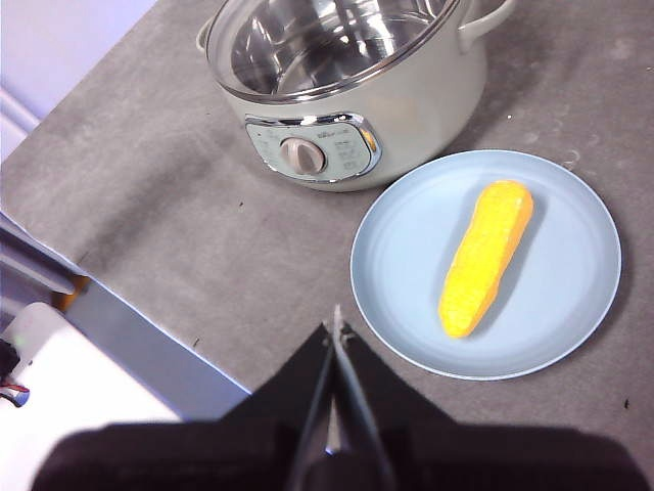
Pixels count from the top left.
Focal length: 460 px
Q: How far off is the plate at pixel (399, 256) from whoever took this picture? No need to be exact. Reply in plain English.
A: The plate at pixel (399, 256) lies at roughly 0.40 metres from the camera.
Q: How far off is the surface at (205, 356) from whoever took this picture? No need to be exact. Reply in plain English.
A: The surface at (205, 356) lies at roughly 0.42 metres from the camera.
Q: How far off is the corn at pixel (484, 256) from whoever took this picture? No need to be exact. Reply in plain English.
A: The corn at pixel (484, 256) lies at roughly 0.34 metres from the camera.
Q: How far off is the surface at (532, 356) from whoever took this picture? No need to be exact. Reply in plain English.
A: The surface at (532, 356) lies at roughly 0.32 metres from the camera.
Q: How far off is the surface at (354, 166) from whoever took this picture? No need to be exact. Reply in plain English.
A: The surface at (354, 166) lies at roughly 0.39 metres from the camera.
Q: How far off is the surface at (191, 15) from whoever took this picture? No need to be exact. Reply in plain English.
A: The surface at (191, 15) lies at roughly 0.77 metres from the camera.
